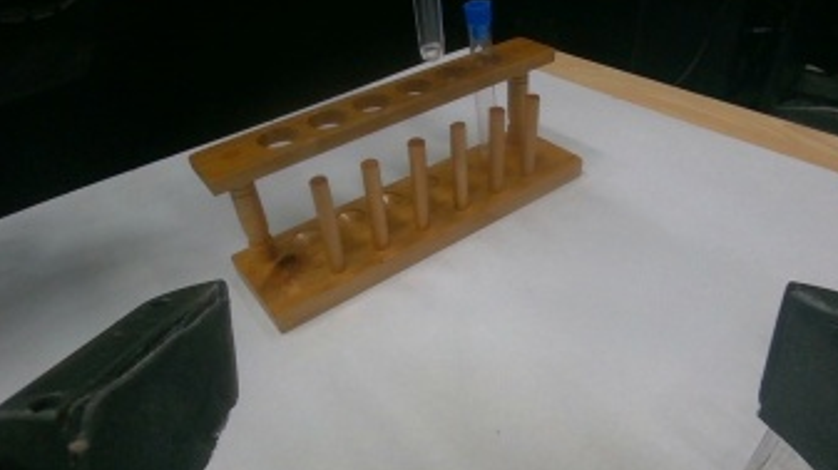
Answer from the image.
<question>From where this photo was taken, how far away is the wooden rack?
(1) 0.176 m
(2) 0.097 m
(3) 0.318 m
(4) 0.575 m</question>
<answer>3</answer>
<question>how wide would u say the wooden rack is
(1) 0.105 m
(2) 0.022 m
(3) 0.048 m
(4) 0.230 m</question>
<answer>1</answer>
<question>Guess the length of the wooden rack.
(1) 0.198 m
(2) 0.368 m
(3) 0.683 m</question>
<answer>1</answer>
